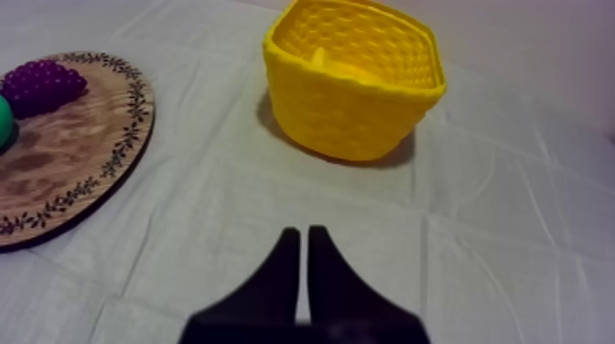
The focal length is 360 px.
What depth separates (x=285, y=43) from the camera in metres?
0.381

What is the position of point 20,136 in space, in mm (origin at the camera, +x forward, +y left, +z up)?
(295, 333, 41)

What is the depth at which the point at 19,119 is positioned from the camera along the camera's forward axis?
0.308 meters

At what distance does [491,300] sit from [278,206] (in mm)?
223

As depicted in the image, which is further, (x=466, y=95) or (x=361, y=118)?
(x=466, y=95)

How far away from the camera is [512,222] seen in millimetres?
369

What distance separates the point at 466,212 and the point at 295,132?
0.668 feet

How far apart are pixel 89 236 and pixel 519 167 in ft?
1.696

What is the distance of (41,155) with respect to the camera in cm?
28.6

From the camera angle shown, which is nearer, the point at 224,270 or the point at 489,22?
the point at 224,270

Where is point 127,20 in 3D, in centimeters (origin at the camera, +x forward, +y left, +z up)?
(48.2, 31.0, 25.0)

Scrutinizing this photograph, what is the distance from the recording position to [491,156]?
1.451ft

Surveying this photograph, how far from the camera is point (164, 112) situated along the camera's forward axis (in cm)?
36.3

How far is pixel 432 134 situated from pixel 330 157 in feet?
0.509

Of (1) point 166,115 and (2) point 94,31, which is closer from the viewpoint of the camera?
(1) point 166,115

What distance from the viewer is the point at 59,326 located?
0.196m

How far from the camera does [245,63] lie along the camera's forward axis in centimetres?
45.5
